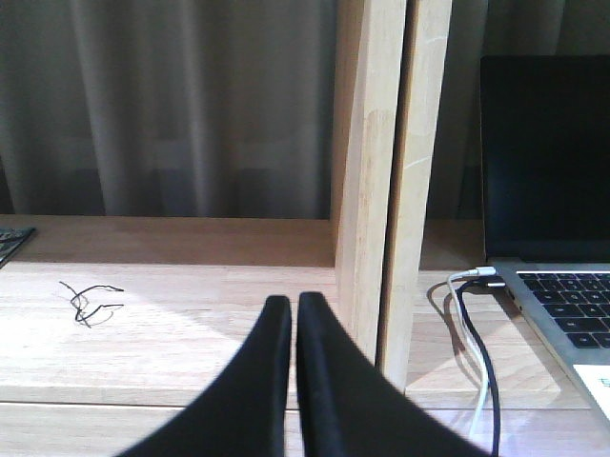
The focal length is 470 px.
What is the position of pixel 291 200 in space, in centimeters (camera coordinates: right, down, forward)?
(-0.3, -1.2, 64.6)

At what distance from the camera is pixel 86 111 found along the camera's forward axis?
61.8 cm

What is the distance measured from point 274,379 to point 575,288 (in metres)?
0.445

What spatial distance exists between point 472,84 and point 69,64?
50.0 cm

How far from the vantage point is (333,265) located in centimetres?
48.5

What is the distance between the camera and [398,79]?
0.250m

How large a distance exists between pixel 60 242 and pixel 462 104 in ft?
1.677

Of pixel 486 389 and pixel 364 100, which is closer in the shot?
pixel 364 100

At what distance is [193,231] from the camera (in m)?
0.570

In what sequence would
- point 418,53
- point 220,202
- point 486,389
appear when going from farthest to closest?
1. point 220,202
2. point 486,389
3. point 418,53

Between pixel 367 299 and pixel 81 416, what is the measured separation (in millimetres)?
219

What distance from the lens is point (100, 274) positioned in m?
0.472

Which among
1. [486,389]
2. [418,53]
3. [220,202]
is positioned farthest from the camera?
[220,202]

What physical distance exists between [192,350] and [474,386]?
20.7cm

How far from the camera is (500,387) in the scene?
1.098ft

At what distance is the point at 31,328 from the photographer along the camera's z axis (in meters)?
0.391

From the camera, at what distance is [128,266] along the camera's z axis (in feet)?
1.602

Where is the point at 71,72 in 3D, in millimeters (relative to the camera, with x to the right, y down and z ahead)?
(-279, -172, 599)

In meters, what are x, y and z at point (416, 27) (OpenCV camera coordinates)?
(0.062, -0.092, 0.239)

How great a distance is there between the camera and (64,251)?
52.4cm

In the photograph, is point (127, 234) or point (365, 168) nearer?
point (365, 168)

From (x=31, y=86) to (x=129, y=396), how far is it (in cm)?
45.7

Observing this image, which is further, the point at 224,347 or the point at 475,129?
the point at 475,129
